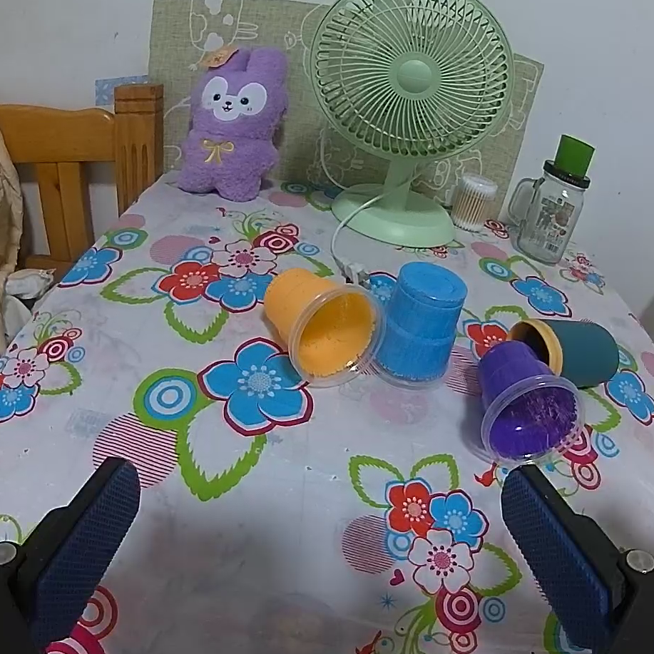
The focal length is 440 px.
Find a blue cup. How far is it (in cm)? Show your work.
Position in the image: (420, 322)
Endpoints: (402, 384), (432, 264)
Size in pixels = sqrt((432 - 402)^2 + (384 - 264)^2) = 124 px
Real size: about 9.5 cm
Depth = focal length * real size / size in pixels = 440 * 9.5 / 124 = 33.7 cm
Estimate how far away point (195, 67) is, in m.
0.552
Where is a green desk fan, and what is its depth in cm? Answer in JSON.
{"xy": [409, 101], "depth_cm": 39.6}
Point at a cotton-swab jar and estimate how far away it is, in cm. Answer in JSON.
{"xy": [477, 201], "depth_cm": 59.6}
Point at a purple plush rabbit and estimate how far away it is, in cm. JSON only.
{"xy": [234, 126], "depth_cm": 52.2}
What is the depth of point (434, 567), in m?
0.224
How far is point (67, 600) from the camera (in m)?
0.066
